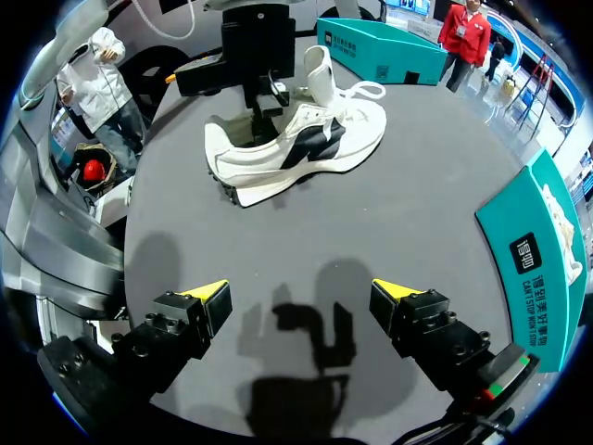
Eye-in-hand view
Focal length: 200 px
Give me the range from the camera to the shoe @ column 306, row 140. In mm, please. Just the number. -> 218
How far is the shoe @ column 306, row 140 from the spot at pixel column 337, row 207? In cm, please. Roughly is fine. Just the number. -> 10
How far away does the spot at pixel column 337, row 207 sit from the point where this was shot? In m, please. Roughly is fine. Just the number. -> 0.26
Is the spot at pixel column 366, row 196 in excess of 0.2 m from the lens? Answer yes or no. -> yes
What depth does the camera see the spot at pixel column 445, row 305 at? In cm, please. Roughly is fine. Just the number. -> 6
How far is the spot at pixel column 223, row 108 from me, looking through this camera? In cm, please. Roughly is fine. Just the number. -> 40
